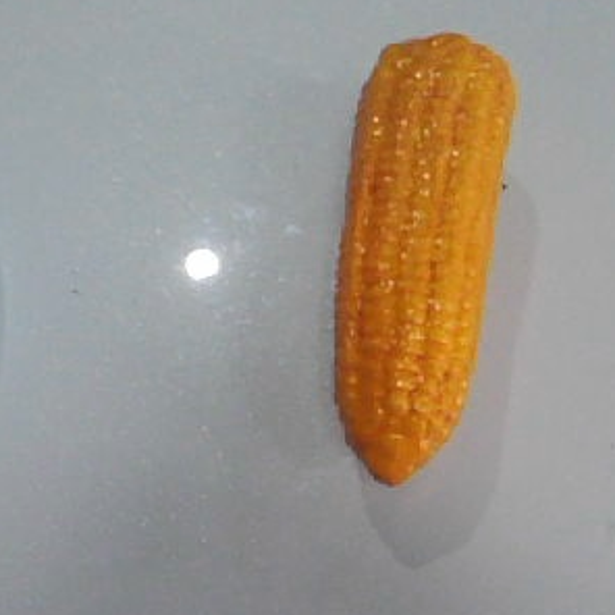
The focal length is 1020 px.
**Estimate the corn at (x=437, y=100)'s real width, not how big it looks in the image.**
40 mm

**wondering how long the corn at (x=437, y=100) is**
133 mm

**What's the range from the camera to the corn at (x=437, y=100)?**
289 mm

